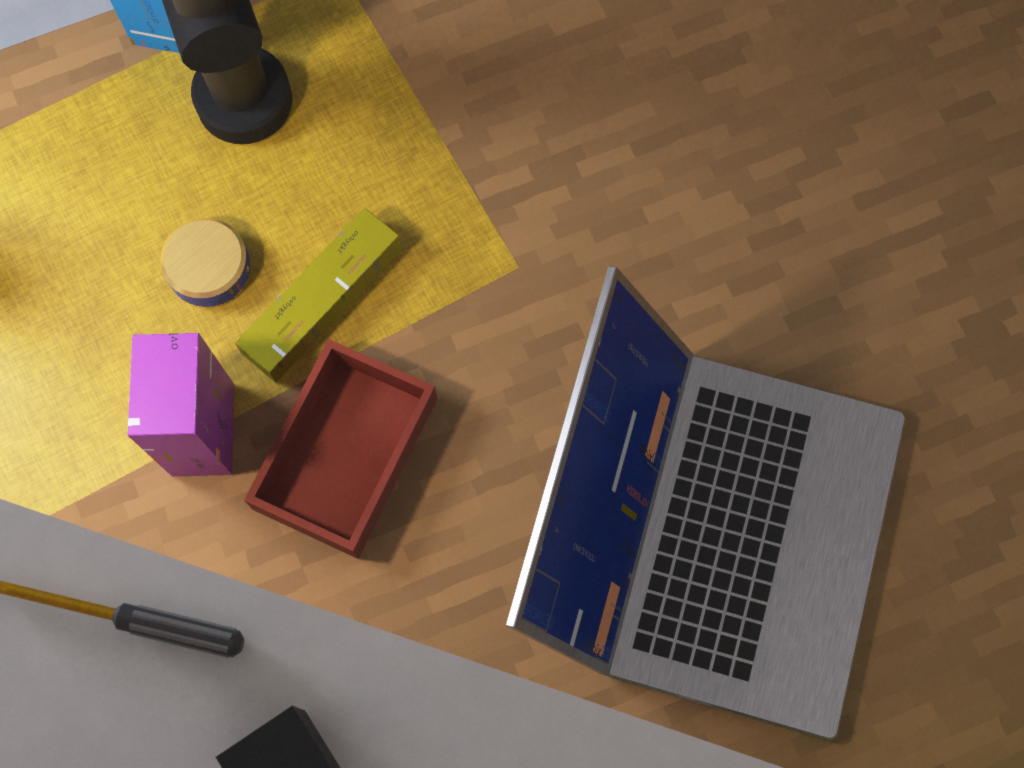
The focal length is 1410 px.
**distance camera the screwdriver seen at x=145, y=622
a) 0.7 metres
b) 1.0 metres**
a)

**Report the depth value at the box seen at x=319, y=295.
a) 1.4 metres
b) 0.7 metres**
a)

**From the camera, how far is the laptop seen at x=707, y=525?
a) 1.3 metres
b) 0.7 metres
c) 2.5 metres**
a)

**depth of the spot at pixel x=700, y=619
a) 0.7 metres
b) 1.3 metres**
b)

**Camera-to-spot at pixel x=841, y=511 range?
a) 2.9 metres
b) 0.6 metres
c) 1.3 metres
d) 6.2 metres**
c)

**From the camera, how far is the tray seen at x=342, y=448?
a) 11.8 metres
b) 5.8 metres
c) 1.4 metres
d) 2.8 metres**
c)

